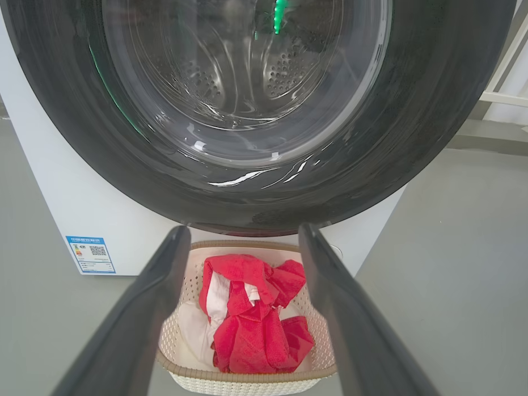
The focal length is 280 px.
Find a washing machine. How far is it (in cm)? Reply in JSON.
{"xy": [240, 113], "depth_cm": 40.6}
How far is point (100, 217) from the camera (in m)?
0.461
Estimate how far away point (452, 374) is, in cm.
50.3
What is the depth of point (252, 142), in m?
0.418
